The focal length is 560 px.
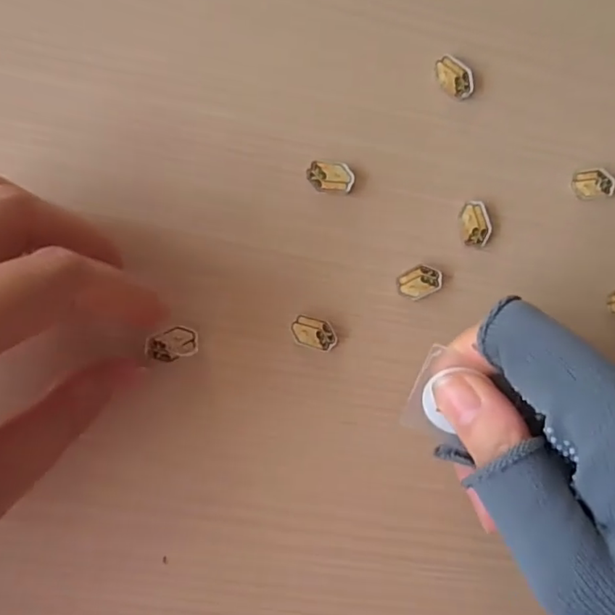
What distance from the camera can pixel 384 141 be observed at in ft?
0.656

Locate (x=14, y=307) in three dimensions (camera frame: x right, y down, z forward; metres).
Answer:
(-0.067, 0.000, 0.127)

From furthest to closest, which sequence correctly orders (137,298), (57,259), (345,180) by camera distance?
(345,180) > (137,298) > (57,259)

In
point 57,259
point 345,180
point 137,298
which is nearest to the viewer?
point 57,259

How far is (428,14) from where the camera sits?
20.2 centimetres

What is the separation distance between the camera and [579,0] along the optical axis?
0.694ft

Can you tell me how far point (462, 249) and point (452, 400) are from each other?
61 mm

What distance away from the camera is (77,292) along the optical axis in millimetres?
140

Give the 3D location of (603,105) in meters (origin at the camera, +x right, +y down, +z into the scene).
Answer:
(0.112, -0.077, 0.211)

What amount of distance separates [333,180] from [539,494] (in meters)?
0.118

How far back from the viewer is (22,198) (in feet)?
0.472

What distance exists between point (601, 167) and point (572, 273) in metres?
0.042

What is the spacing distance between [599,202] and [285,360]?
13.1 cm

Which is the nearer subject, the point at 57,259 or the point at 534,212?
the point at 57,259

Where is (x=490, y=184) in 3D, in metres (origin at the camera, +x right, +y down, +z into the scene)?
(0.067, -0.045, 0.203)

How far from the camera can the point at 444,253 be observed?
0.200m

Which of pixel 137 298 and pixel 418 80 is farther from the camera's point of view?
pixel 418 80

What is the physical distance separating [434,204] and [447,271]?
25 mm

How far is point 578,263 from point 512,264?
0.085 ft

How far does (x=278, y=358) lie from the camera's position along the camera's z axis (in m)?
0.196

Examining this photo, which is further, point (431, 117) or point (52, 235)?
point (431, 117)

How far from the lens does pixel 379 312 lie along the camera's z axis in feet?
0.646

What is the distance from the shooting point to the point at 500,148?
0.204m
